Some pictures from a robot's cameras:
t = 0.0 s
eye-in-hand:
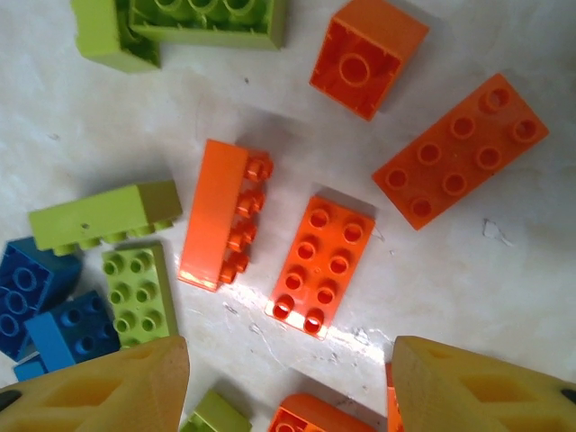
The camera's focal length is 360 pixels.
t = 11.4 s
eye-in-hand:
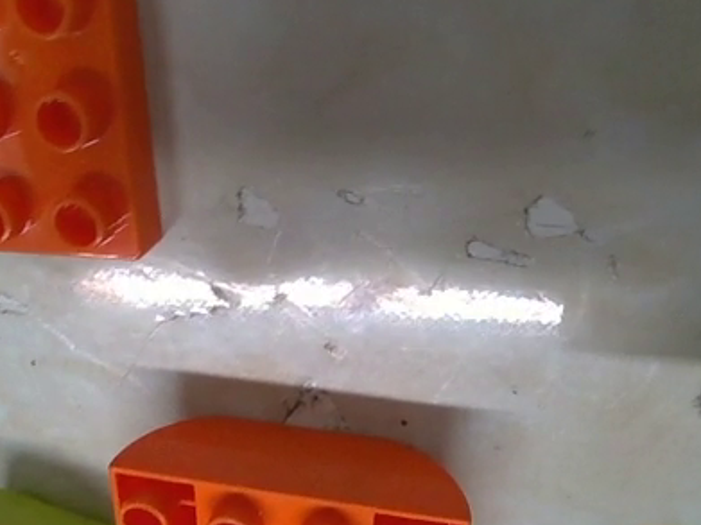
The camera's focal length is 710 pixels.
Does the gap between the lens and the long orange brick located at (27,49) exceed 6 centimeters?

Yes.

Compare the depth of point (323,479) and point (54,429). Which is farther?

Point (54,429).

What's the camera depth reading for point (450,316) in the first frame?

16.5 centimeters.

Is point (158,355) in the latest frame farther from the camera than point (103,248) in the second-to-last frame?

No.

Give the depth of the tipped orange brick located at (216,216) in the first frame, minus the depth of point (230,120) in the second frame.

3.5 centimeters.

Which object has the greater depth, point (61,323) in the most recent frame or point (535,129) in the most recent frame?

Point (61,323) in the most recent frame.

